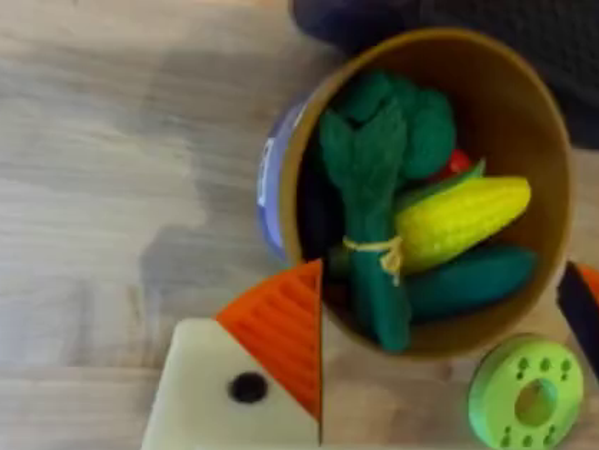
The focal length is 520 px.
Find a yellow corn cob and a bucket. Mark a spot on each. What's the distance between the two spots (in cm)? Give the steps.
Yellow corn cob: pixel (465, 214), depth ≈ 21.6 cm
Bucket: pixel (454, 62), depth ≈ 22.1 cm
Difference in the image plane ≈ 6.5 cm
Depth difference = 22.1 − 21.6 = 0.5 cm
Distance = √(difference in the image plane² + depth difference²) = √(6.5² + 0.5²) = 6.5 cm
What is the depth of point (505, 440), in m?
0.361
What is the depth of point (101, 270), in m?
0.267
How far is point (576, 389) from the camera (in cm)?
37.3
